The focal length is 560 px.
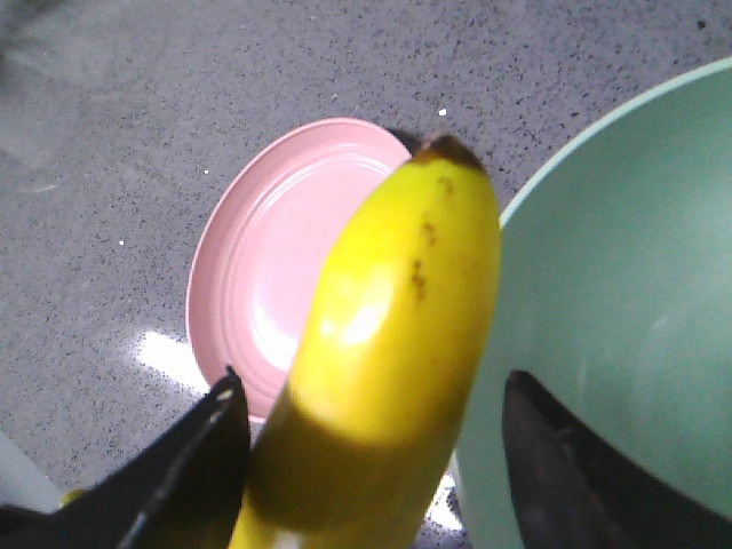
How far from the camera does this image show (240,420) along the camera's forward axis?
101 mm

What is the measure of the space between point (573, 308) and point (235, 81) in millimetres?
402

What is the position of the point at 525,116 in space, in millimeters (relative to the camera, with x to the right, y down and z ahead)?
(89, -84, 323)

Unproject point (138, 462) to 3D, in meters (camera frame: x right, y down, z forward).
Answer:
(-0.034, 0.029, 0.082)

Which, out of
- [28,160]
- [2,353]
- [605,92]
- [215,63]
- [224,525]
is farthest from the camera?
[28,160]

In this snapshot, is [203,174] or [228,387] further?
[203,174]

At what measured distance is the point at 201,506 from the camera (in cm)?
8.4

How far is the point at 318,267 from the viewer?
369 mm

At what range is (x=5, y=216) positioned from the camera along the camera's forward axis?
0.729 metres

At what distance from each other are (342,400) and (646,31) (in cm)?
29.1

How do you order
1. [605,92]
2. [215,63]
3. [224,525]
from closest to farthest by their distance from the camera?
[224,525], [605,92], [215,63]

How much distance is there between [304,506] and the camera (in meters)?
0.098

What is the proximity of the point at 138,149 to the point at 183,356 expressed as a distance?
0.262m

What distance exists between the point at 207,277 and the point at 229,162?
4.71 inches

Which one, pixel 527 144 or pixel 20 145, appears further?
pixel 20 145

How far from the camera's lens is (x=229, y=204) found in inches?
16.35

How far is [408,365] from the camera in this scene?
3.69 inches

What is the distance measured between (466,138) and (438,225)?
0.851 ft

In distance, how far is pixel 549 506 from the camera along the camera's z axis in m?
0.086

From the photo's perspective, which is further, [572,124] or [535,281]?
[572,124]

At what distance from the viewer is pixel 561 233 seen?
215 millimetres

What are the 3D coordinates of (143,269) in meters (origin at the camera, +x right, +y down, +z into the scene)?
(-0.201, 0.006, 0.498)

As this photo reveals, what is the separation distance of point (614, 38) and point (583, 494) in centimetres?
29.9
